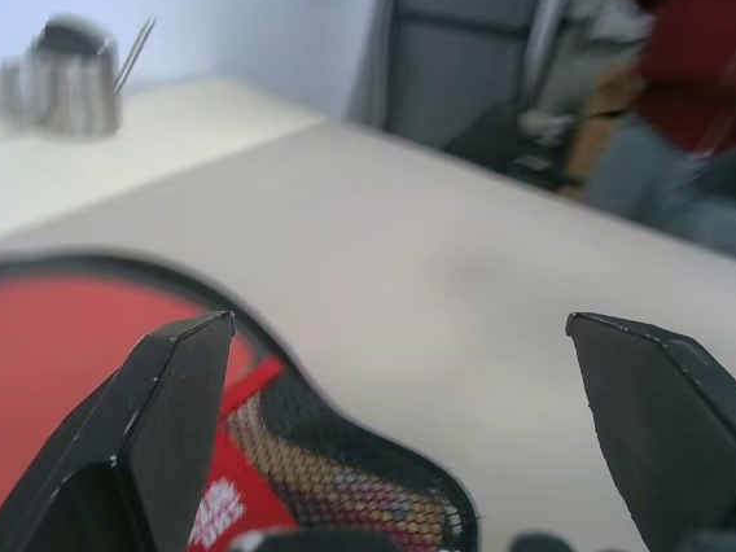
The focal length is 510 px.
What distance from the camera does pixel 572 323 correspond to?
0.107 meters

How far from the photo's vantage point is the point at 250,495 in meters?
0.171

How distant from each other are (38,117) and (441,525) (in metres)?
0.589

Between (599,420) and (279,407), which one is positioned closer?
(599,420)

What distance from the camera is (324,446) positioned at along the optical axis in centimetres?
20.4

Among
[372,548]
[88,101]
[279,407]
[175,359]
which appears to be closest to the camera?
[372,548]

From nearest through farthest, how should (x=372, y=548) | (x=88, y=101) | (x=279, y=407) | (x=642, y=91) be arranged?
(x=372, y=548), (x=279, y=407), (x=88, y=101), (x=642, y=91)

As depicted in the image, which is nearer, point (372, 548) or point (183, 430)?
point (372, 548)

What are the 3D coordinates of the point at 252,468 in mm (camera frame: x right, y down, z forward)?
(-42, 69, 180)

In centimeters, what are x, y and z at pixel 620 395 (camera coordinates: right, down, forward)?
(4.2, 2.0, 8.5)

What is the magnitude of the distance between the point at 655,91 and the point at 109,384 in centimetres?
95.4

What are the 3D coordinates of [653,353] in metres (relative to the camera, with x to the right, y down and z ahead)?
(0.043, 0.012, 0.077)

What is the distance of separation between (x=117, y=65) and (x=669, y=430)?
0.665m

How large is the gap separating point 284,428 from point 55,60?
1.696ft

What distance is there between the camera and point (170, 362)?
0.071 meters

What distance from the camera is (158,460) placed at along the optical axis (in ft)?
0.213

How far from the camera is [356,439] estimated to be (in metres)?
0.212

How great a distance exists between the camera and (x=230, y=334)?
0.342 feet

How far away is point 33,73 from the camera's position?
52.8 cm

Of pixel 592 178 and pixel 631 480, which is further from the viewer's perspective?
pixel 592 178

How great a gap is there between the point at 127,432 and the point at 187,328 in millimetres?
26

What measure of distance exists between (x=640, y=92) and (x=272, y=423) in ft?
2.905

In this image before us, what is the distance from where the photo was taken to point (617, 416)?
0.086 m
